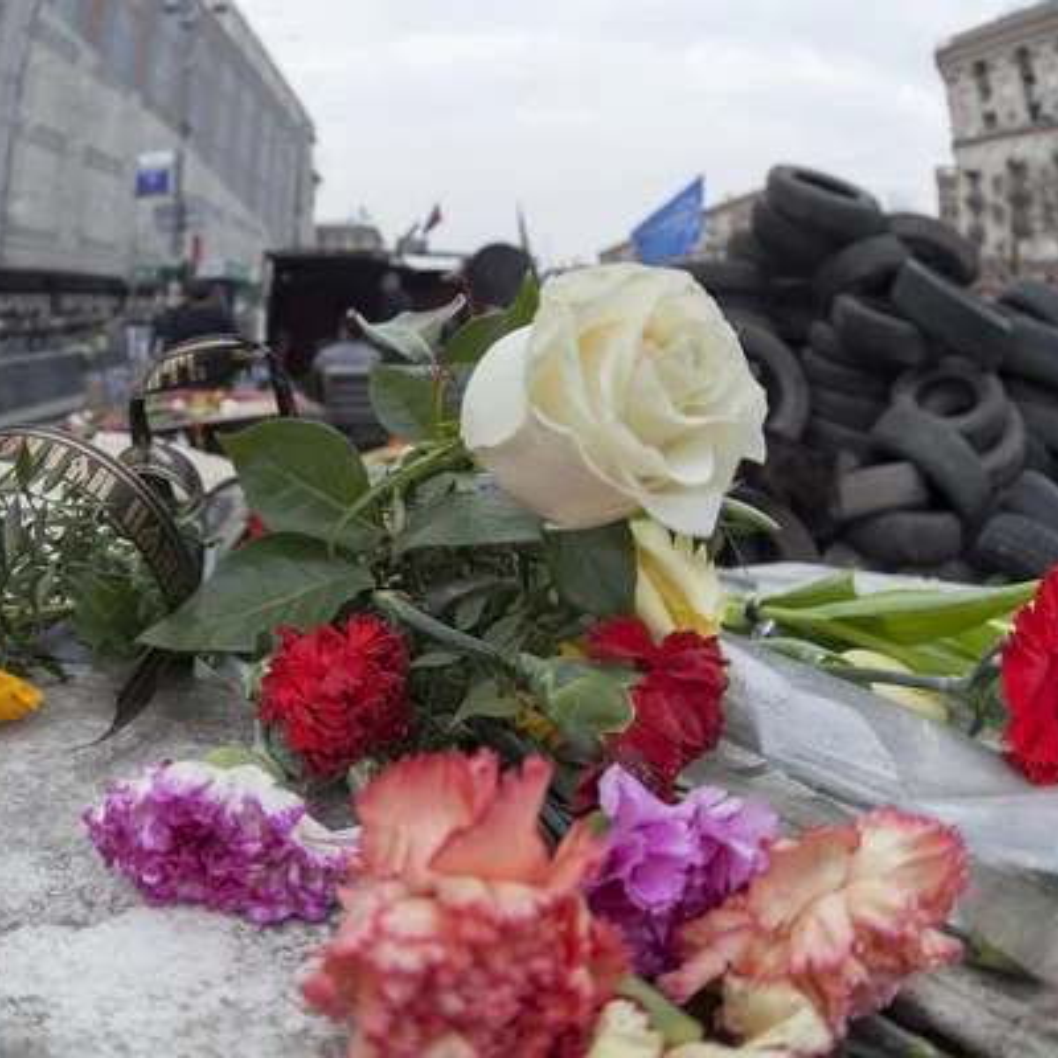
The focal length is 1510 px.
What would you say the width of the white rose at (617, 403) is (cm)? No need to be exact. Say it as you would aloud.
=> Seven centimetres.
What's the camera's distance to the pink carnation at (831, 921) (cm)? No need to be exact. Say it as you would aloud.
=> Thirty-two centimetres.
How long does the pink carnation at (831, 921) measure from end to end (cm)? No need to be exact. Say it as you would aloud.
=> Seven centimetres.
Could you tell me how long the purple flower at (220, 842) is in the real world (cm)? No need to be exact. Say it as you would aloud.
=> Seven centimetres.
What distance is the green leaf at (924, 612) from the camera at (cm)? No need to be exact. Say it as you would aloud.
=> Fifty-one centimetres.
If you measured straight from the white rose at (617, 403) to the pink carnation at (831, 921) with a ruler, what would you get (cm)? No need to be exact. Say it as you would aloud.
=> Thirteen centimetres.
